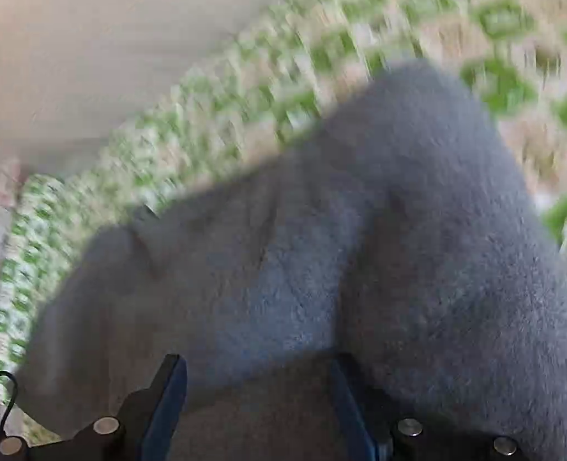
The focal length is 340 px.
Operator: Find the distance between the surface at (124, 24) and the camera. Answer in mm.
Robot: 425 millimeters
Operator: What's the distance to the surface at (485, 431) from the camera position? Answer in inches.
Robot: 2.8 inches
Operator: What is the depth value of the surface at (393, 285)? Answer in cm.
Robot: 11.0 centimeters
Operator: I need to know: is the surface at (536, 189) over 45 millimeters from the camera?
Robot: yes
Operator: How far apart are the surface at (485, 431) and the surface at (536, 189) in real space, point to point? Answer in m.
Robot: 0.096 meters
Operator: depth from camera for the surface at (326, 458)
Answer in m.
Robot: 0.096 meters
